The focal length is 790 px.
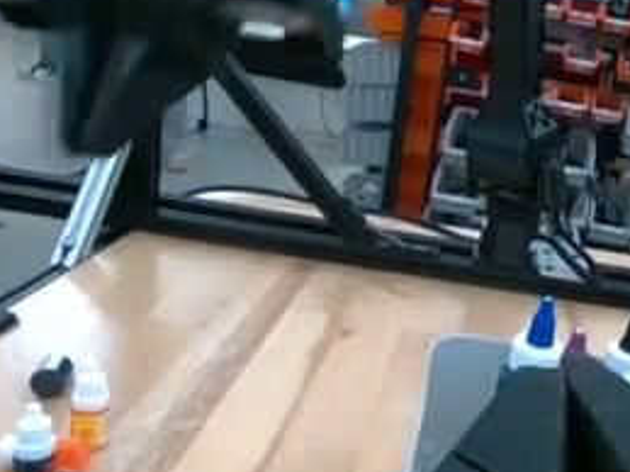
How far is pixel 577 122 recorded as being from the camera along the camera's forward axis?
2.13 meters

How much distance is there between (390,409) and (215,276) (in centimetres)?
24.6

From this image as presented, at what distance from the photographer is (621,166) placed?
215.5 cm

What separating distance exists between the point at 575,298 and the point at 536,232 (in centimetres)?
7.3

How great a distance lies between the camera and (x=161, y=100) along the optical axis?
382 millimetres

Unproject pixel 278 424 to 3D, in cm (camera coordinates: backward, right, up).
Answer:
(-48.7, -2.0, -11.3)

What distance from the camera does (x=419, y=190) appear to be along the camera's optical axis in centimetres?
259.5

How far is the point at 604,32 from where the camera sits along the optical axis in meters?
2.08

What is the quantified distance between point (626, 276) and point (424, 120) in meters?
1.82

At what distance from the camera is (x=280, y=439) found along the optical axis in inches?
18.58

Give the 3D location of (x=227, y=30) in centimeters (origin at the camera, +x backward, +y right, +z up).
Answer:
(-37.0, -3.7, 9.2)

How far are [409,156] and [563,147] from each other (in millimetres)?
1873

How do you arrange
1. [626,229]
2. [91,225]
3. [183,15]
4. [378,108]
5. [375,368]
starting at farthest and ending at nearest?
[378,108]
[626,229]
[91,225]
[375,368]
[183,15]

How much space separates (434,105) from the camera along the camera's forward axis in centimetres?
247.2

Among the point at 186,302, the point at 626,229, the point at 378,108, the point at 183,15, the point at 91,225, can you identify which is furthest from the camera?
the point at 378,108

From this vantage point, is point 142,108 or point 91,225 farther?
point 91,225

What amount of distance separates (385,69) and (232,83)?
1978 millimetres

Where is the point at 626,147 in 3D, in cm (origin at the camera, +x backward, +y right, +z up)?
(-209.9, 87.1, 25.2)

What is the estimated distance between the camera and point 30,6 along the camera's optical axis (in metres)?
0.40

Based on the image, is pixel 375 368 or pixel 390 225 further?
pixel 390 225

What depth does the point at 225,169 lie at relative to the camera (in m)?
3.77

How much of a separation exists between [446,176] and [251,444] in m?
2.01

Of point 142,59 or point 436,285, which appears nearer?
point 142,59
